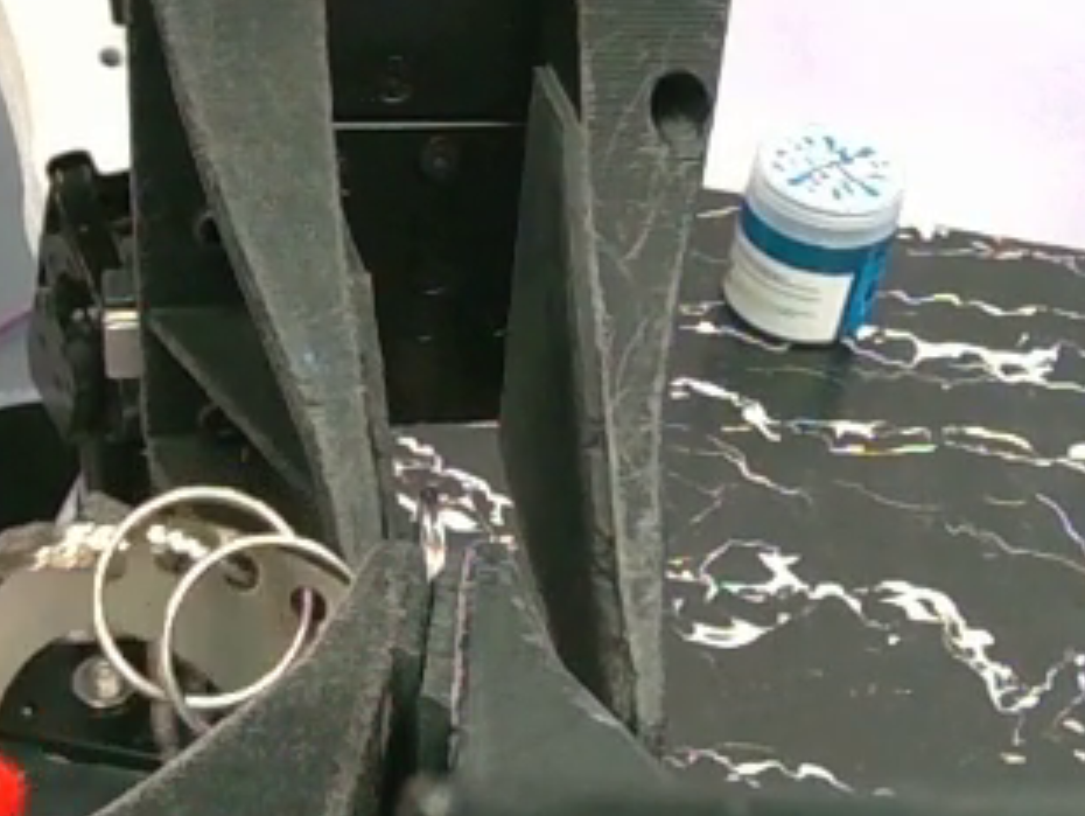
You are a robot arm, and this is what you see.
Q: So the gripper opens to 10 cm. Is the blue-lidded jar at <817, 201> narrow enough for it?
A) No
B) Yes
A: B
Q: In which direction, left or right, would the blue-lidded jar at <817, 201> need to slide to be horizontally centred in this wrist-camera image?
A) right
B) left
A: B
